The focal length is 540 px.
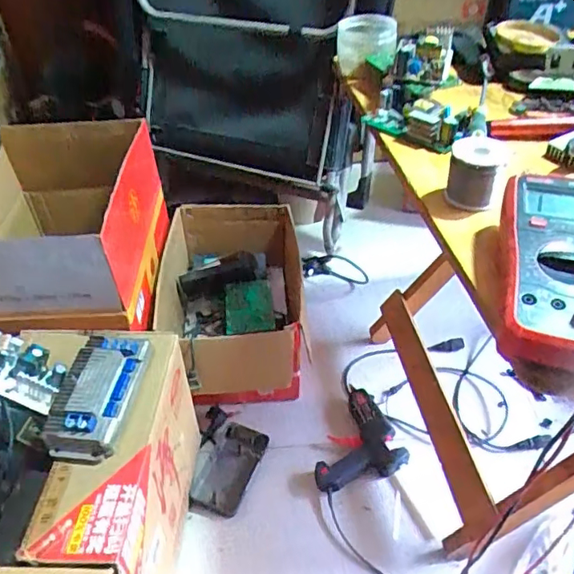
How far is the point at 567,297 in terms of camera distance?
1.240ft

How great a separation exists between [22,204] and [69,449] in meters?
0.59

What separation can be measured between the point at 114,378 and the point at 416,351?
1.988ft

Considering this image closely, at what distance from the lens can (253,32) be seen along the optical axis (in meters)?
1.05

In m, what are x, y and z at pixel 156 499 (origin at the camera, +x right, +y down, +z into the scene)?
(-0.165, 0.269, 0.690)

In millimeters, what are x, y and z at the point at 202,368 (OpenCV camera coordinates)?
(-138, 132, 886)

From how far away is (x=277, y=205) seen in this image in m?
1.16

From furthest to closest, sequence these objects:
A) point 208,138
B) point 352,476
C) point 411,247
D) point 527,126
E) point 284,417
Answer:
1. point 411,247
2. point 208,138
3. point 284,417
4. point 352,476
5. point 527,126

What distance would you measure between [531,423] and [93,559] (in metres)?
0.75

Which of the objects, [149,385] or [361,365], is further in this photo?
[361,365]

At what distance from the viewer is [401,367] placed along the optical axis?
41.86 inches

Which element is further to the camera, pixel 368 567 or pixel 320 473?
pixel 320 473

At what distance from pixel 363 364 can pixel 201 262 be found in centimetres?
41.3

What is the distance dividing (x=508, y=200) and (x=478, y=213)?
0.06 meters

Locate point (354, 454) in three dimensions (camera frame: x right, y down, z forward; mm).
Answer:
(116, 286, 932)

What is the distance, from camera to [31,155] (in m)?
1.02

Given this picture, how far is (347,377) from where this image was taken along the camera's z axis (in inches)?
41.31

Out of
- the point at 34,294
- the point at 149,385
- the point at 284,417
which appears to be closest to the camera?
the point at 149,385

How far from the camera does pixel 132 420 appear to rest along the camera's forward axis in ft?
2.21

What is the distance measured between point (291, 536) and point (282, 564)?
0.04 meters

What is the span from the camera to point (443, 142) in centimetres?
60.7

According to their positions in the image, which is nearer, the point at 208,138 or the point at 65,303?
the point at 65,303

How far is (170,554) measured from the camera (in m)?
0.75
